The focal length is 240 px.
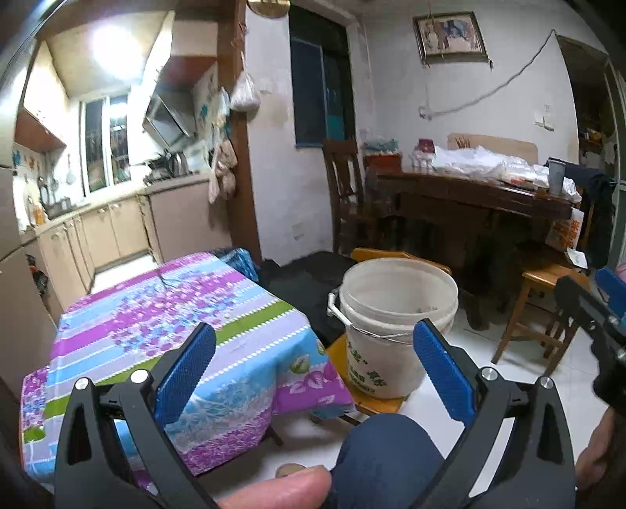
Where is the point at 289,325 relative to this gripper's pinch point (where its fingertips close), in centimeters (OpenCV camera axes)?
(-4.5, 8.4, 28.1)

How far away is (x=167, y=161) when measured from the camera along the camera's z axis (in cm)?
144.7

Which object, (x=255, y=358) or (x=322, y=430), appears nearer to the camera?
(x=255, y=358)

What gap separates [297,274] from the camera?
1256mm

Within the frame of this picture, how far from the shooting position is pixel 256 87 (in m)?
1.136

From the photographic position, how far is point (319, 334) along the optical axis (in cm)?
97.1

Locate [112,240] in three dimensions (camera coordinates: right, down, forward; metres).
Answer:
(-2.375, -0.205, 2.050)

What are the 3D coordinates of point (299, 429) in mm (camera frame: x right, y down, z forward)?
(-54, 587, 671)

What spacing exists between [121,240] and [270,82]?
94.05 inches

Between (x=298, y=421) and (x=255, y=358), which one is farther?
(x=298, y=421)

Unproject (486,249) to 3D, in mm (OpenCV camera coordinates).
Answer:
(963, -48, 1103)

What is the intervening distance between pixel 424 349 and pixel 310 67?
204.8cm

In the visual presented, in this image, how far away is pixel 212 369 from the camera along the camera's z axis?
30.8 centimetres

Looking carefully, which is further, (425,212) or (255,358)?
(425,212)

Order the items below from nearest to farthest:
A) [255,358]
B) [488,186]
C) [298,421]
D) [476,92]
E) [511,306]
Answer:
1. [255,358]
2. [488,186]
3. [298,421]
4. [511,306]
5. [476,92]

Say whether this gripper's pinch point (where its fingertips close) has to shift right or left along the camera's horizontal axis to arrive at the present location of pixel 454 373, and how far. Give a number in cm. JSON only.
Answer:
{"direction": "right", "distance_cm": 5.1}

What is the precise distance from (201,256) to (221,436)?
59.4 cm

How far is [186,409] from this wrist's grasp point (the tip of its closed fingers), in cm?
26.4

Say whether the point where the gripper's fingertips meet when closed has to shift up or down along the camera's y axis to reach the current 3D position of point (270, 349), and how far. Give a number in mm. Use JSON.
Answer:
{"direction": "down", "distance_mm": 108}

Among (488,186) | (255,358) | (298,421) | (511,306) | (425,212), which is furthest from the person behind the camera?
(511,306)

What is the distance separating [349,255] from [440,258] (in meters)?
0.929

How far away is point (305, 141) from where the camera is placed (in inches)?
60.82

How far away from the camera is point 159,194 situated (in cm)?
117.9

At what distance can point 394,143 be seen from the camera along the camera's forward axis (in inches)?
70.24

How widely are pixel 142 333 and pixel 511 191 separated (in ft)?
3.463

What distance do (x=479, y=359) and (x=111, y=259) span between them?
11.318 feet

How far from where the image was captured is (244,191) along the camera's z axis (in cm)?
132.4
